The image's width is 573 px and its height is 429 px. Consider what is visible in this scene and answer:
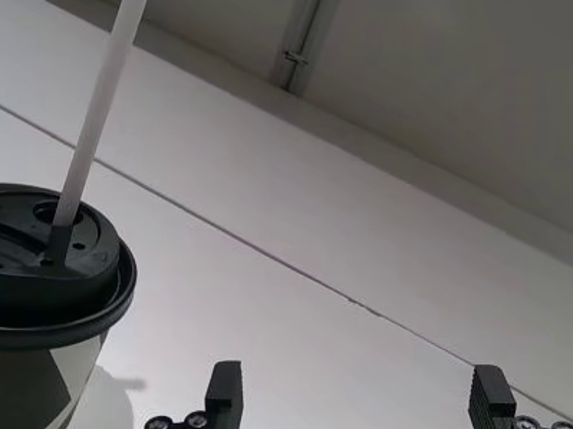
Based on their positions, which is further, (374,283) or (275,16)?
(275,16)

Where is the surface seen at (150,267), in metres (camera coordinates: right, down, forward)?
(-0.096, 0.038, 0.405)

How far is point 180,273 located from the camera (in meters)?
0.413

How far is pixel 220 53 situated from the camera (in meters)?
0.989

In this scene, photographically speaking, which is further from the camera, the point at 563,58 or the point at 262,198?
the point at 563,58

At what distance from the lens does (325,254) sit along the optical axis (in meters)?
0.526

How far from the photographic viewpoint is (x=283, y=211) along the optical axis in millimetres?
566

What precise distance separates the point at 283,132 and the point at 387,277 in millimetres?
303

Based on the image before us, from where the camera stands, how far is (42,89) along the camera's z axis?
1.920 ft

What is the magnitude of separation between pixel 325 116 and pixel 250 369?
63.7 cm

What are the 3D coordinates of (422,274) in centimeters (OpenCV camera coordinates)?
(14.1, 6.3, 57.6)

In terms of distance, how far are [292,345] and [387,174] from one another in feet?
1.490

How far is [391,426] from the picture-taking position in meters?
0.365

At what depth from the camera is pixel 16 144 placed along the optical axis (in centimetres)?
48.0

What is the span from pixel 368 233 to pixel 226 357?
0.951ft

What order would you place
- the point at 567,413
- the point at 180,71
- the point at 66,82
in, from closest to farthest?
the point at 567,413, the point at 66,82, the point at 180,71

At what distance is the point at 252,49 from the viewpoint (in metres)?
0.969

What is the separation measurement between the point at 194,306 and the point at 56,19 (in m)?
0.561

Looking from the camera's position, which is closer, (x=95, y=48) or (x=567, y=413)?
(x=567, y=413)

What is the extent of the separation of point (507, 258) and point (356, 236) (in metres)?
0.251

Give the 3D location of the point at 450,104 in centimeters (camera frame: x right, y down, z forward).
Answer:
(26.6, -18.0, 90.6)

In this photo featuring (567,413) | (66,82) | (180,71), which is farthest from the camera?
(180,71)

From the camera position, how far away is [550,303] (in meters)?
0.651
